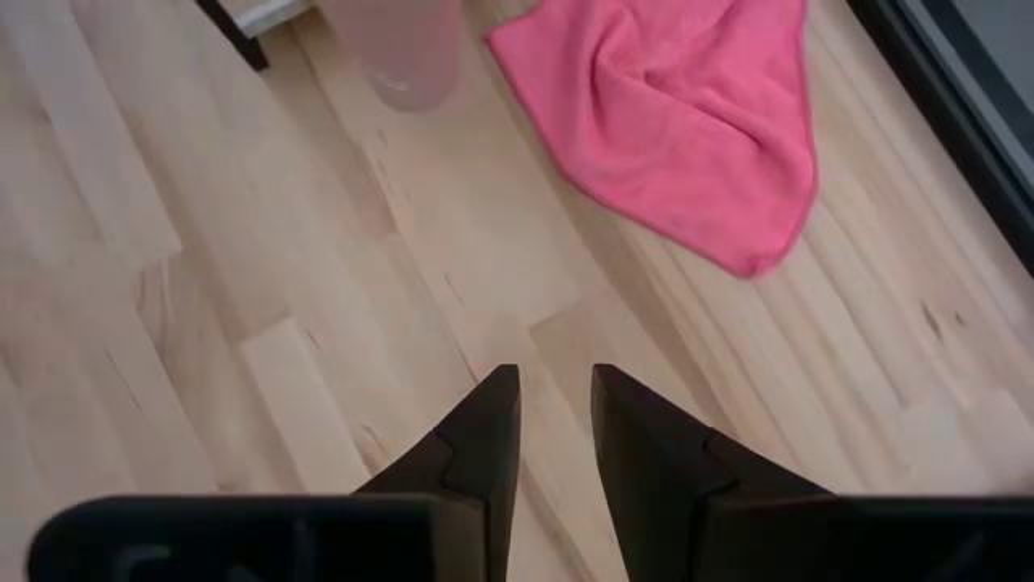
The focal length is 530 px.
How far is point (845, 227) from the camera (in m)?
0.382
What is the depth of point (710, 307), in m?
0.372
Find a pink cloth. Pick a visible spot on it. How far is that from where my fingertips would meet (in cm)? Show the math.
Where the fingertips would meet: pixel (564, 385), depth ≈ 10.9 cm
Pink cloth: pixel (658, 83), depth ≈ 37.3 cm
Forward = object depth - fingertip depth = 37.3 - 10.9 = 26.4 cm
Right of the fingertips ≈ 9.3 cm
Down from the fingertips ≈ -17.1 cm
Distance = √(forward² + right² + down²) = √(26.4² + 9.3² + (-17.1)²) = 32.8 cm
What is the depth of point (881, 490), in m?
0.359
